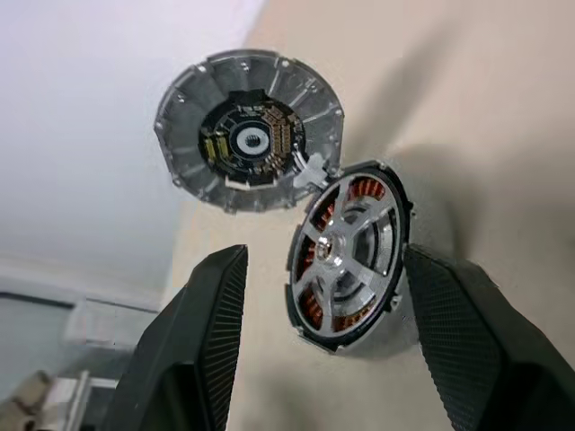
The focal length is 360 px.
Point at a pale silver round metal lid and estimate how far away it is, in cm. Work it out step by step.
Position in the image: (246, 116)
Edges: (156, 133), (341, 127)
Span in the image = sqrt((341 - 156)**2 + (133 - 127)**2) = 185 px
Real span ~ 8.7 cm
Distance from the camera = focal length * real span / span in the image = 360 * 8.7 / 185 = 16.9 cm
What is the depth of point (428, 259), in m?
0.090
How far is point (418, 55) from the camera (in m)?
0.208
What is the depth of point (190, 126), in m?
0.167
